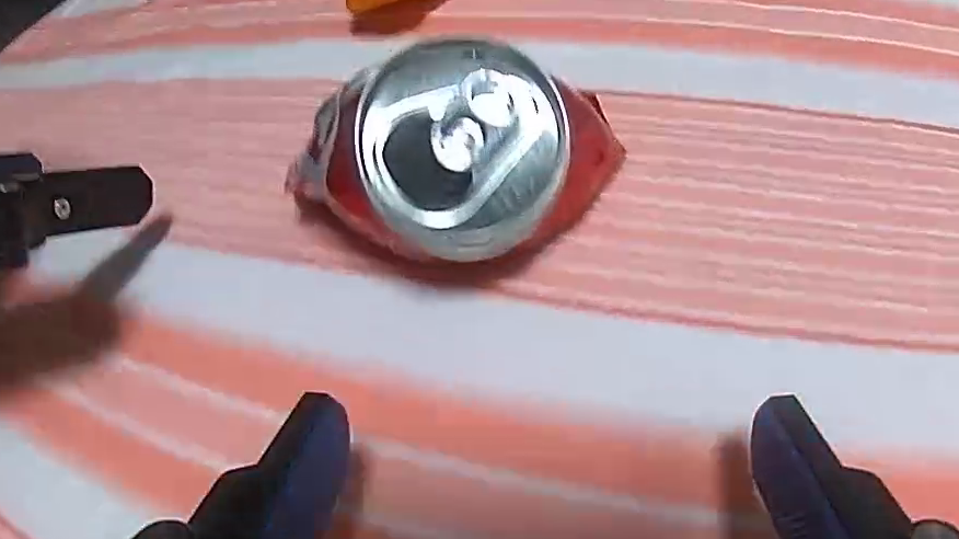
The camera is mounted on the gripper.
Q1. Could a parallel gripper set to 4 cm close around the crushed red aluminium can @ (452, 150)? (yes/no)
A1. No

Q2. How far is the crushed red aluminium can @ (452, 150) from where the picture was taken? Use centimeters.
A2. 15.1 cm

